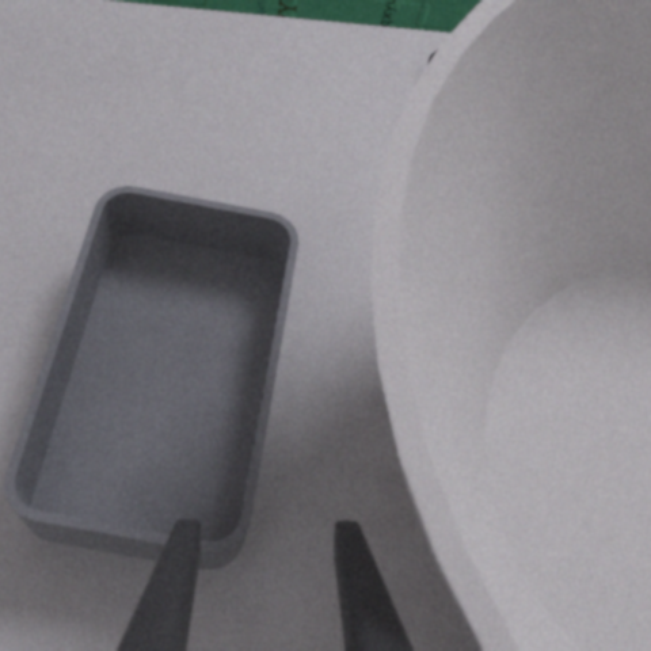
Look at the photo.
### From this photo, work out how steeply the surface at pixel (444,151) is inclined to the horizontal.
67 deg

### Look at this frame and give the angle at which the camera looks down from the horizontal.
61 deg

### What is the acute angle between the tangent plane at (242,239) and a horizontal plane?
90 deg

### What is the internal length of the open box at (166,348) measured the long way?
9 cm

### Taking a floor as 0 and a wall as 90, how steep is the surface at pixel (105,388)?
0 deg

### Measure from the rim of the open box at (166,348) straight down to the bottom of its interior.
2 cm

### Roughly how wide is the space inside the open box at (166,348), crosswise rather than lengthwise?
6 cm

